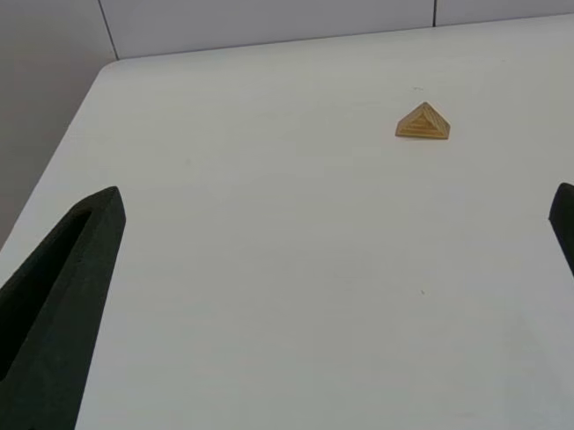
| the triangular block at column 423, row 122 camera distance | 0.51 metres |
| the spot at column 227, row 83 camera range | 0.65 metres |
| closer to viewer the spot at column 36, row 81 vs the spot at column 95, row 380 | the spot at column 95, row 380 |
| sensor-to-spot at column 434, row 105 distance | 0.56 metres |
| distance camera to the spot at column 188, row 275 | 0.41 metres |
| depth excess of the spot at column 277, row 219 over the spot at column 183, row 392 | 0.11 metres |
